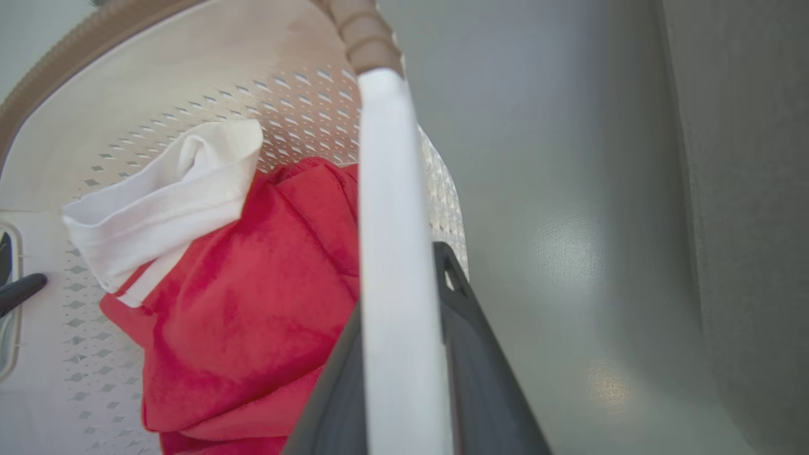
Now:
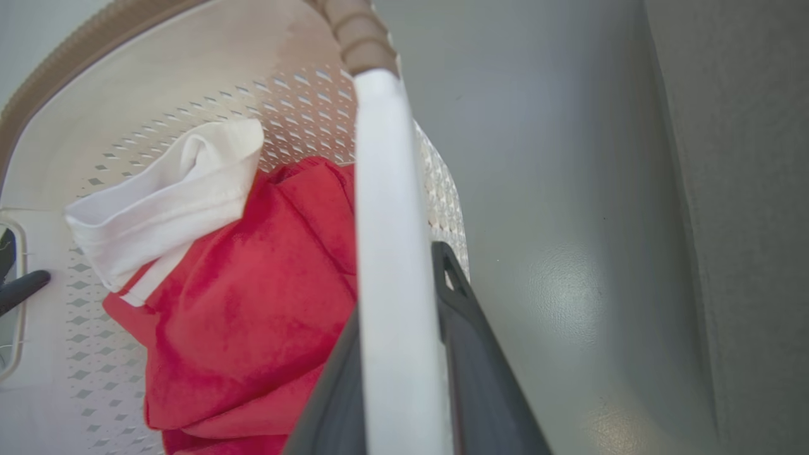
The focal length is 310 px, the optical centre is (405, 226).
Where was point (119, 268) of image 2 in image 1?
[116, 269]
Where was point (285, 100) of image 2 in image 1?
[286, 100]
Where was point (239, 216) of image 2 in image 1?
[237, 217]
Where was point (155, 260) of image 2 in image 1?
[153, 261]
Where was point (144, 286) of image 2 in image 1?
[141, 287]
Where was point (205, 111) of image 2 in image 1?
[204, 110]
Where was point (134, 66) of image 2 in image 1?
[132, 64]
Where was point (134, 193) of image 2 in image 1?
[131, 193]
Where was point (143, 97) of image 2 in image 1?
[141, 95]
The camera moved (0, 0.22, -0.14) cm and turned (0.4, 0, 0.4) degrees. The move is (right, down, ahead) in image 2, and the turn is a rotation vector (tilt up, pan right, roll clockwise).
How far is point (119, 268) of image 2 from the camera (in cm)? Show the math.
Same point in image 1: (116, 269)
Lens distortion: too large to triangulate
Estimated depth ≈ 15.5 cm
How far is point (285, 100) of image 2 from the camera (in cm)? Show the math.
Same point in image 1: (286, 100)
Lens distortion: small
With the camera's turn undone = (286, 100) rotated by (-0.4, 0, -0.4) degrees = (285, 103)
Disparity in y = 103 − 100 = 3 px, too small to triangulate
Estimated depth ≈ 15.7 cm
